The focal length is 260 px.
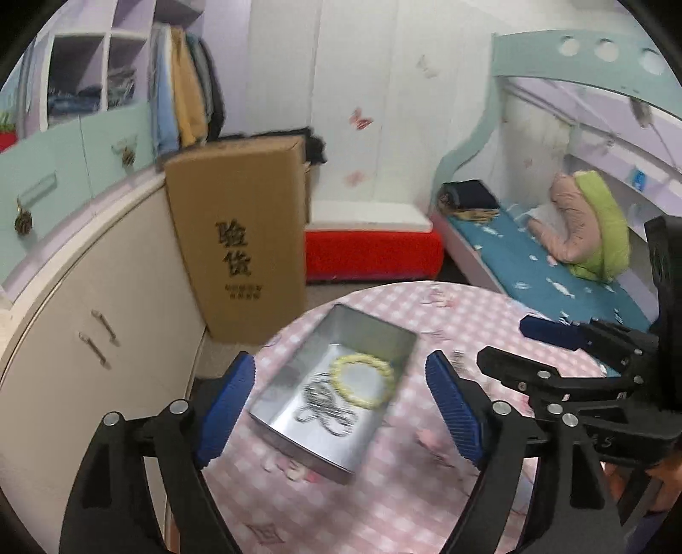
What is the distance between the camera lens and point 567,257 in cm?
103.2

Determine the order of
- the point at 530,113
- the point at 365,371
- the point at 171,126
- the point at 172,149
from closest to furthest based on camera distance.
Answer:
1. the point at 365,371
2. the point at 171,126
3. the point at 172,149
4. the point at 530,113

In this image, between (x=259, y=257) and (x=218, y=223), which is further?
(x=259, y=257)

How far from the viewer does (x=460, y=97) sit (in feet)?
3.712

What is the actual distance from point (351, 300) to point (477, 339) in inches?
7.36

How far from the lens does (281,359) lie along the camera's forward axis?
0.942 ft

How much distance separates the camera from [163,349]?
709mm

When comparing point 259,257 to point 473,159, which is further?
point 473,159

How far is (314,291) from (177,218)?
0.842 metres

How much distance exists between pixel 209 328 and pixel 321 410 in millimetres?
1094

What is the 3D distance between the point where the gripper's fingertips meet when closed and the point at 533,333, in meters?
0.150

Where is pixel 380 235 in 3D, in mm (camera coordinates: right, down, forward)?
(186, -251, 1285)

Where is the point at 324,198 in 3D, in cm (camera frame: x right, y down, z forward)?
(-11.1, -51.6, 150.7)

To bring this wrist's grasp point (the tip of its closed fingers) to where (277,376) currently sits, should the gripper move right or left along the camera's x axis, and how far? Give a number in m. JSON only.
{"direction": "left", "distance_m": 0.053}

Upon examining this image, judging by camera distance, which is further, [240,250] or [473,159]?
[473,159]

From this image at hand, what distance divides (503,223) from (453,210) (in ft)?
1.204

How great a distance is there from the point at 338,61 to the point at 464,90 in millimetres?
741

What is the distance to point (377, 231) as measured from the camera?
4.291 ft

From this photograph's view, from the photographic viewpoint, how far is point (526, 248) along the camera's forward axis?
116.9 centimetres

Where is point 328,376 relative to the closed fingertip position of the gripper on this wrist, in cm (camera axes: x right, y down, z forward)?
(-1.5, 6.2, 14.1)

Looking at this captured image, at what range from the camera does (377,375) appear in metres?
0.276

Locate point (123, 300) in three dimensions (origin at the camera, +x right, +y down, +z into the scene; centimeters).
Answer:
(-57.2, 3.9, 51.1)

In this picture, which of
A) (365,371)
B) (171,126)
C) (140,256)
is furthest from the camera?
(171,126)

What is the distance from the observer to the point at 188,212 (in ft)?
2.415

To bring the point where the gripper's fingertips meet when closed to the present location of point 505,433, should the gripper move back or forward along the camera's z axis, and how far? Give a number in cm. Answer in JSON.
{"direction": "back", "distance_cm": 7.3}

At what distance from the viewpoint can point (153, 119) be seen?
1.987ft

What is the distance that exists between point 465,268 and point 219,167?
114.6 cm
